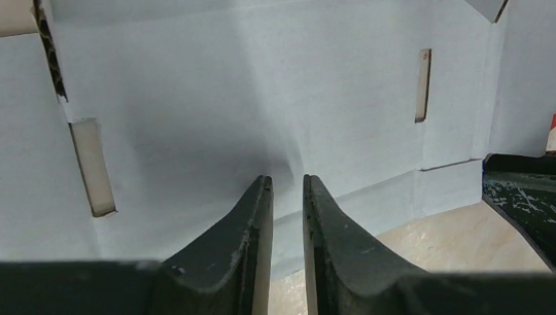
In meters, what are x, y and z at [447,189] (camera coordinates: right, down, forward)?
(0.076, 0.014, 0.200)

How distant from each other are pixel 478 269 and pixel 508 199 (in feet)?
0.236

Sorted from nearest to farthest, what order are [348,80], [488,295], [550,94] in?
[488,295] → [348,80] → [550,94]

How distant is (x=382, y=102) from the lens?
0.165m

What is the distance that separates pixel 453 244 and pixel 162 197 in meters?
0.156

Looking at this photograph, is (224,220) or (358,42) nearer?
(224,220)

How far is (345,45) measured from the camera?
14.9 cm

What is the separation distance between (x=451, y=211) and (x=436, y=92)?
0.224 ft

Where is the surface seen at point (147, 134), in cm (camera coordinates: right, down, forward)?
(-3.7, -0.7, 12.8)

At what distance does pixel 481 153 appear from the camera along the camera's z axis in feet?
0.653

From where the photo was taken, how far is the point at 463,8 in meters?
0.165

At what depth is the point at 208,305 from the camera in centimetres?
4.4

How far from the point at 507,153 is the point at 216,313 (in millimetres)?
185

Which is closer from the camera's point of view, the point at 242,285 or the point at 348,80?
the point at 242,285

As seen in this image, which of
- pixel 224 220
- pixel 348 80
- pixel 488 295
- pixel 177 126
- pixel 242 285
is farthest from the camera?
pixel 348 80

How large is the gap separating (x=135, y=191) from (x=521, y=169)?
15.6 cm

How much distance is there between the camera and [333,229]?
98mm

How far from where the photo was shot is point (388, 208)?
19.0cm

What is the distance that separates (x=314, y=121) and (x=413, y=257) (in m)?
0.100

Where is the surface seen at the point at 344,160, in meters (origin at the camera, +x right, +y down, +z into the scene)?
(0.025, 0.001, 0.168)

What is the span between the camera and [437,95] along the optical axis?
0.580 ft

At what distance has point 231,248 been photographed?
3.45 inches

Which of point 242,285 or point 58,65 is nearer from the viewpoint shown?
point 242,285
